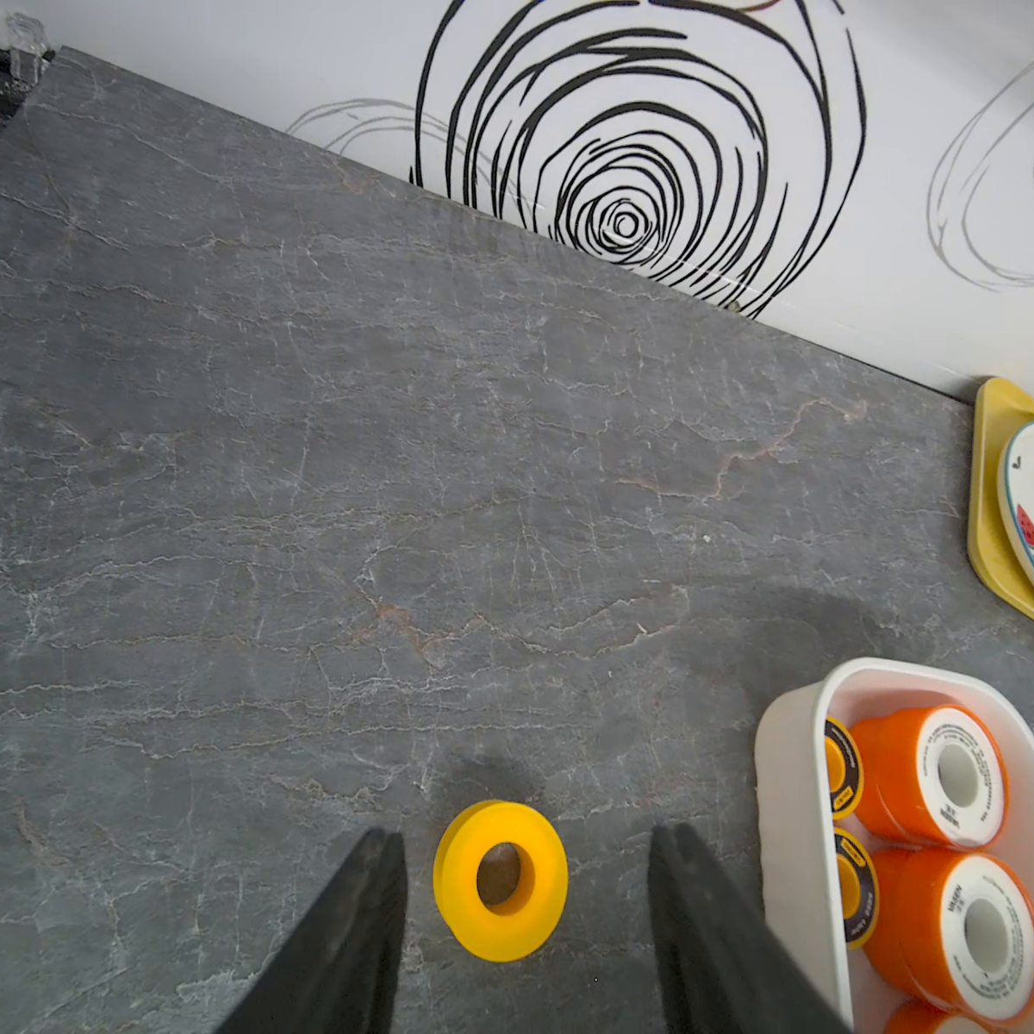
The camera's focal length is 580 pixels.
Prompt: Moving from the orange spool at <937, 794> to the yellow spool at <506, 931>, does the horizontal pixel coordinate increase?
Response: No

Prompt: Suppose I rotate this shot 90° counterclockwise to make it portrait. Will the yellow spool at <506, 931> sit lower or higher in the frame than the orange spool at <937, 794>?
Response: Lower

